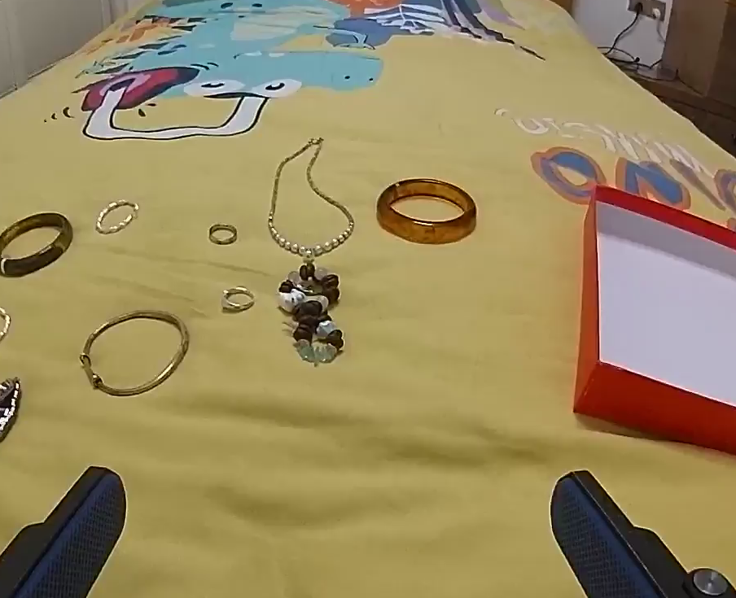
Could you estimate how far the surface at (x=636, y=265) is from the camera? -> Looks like 35.0 cm.
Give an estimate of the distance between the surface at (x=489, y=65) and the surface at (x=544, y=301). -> About 66.5 cm.
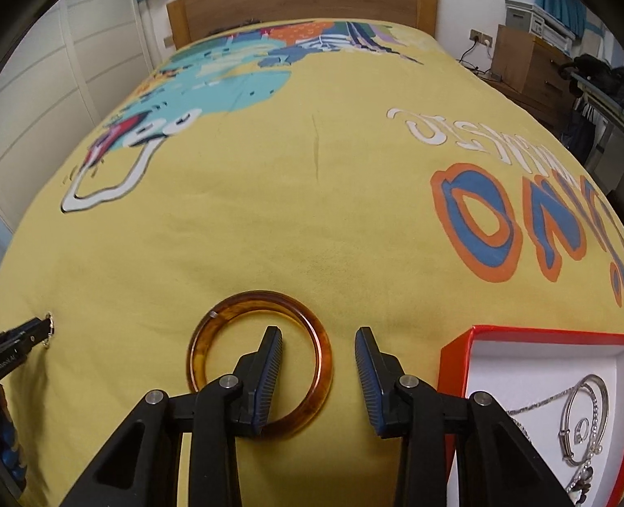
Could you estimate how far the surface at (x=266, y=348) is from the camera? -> Looks like 9.7 cm.
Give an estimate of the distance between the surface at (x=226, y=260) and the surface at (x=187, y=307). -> About 3.8 cm.
